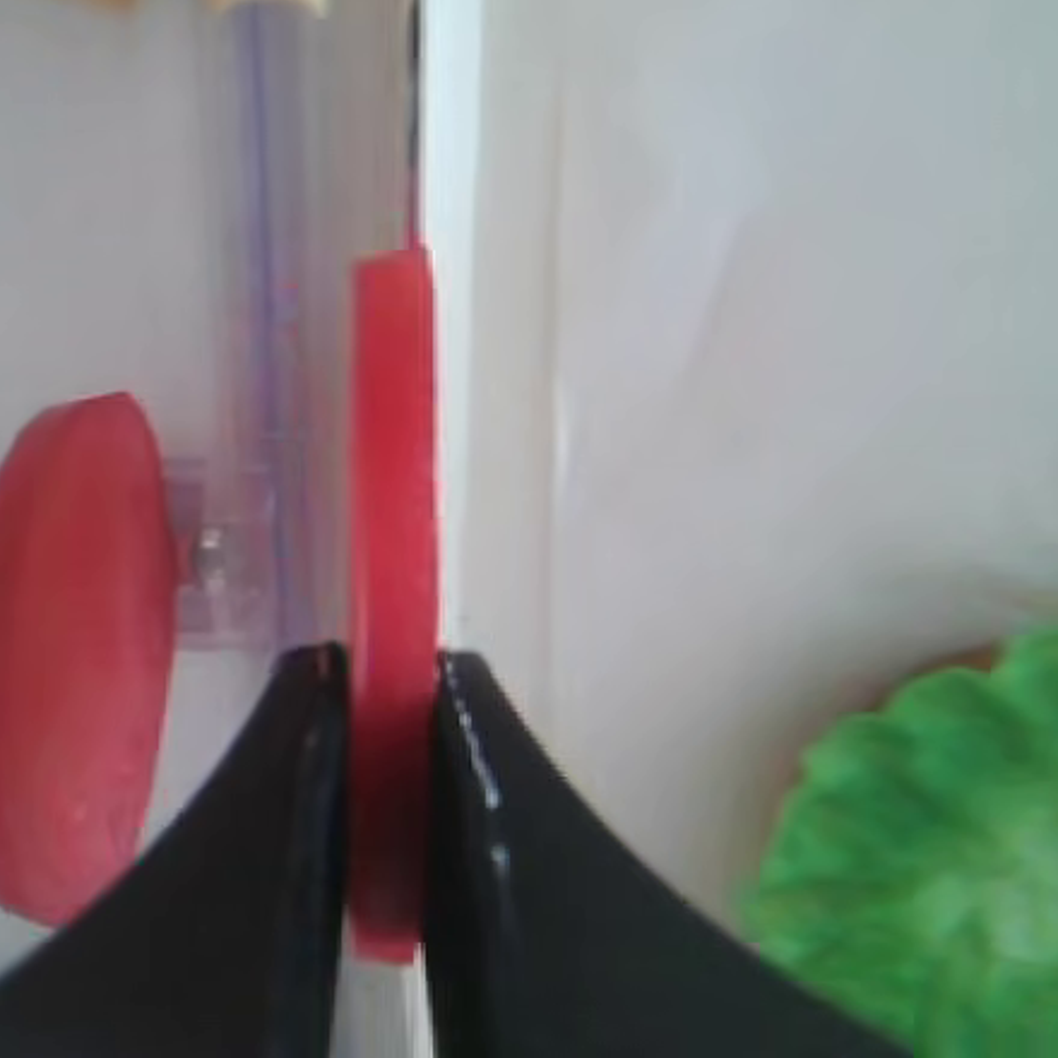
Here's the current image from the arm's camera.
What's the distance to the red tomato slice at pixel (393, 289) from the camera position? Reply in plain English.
10.1 centimetres, roughly.
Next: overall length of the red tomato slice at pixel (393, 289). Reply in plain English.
About 6.0 centimetres, I think.
